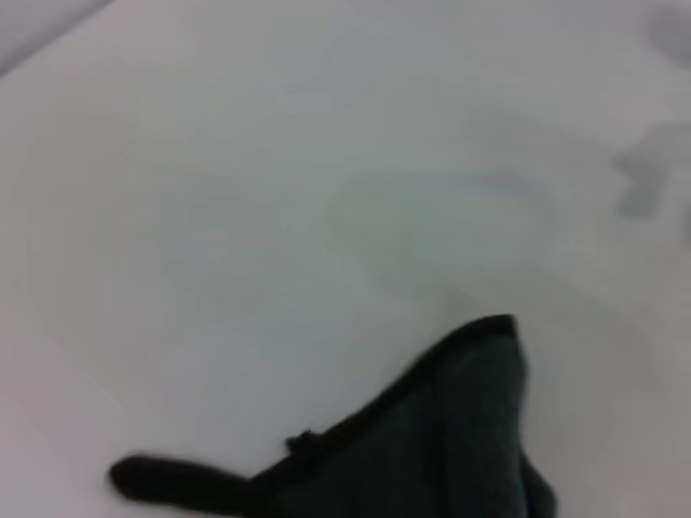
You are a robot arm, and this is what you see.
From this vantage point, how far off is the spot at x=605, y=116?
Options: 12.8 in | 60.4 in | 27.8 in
12.8 in

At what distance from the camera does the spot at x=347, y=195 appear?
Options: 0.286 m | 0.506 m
0.286 m

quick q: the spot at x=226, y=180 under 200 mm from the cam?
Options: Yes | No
No

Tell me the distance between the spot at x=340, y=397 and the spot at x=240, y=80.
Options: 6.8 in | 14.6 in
6.8 in

